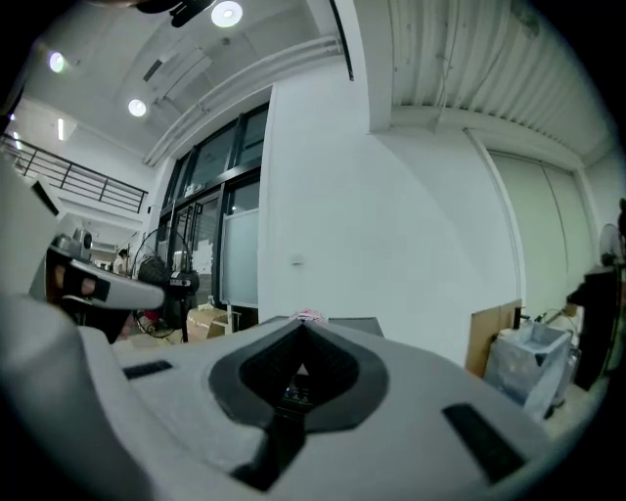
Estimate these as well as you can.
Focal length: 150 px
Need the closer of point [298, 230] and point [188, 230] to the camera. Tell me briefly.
It's point [298, 230].
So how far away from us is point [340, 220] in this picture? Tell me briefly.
Point [340, 220] sits about 1.10 m away.
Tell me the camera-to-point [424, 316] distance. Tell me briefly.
Somewhere near 0.80 m.
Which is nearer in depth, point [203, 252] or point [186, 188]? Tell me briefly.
Point [203, 252] sits closer.
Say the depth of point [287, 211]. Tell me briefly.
Point [287, 211] sits about 1.27 m away.
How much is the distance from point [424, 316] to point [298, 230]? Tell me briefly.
approx 1.14 m
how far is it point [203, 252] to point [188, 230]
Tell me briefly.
I'd say 0.72 m.
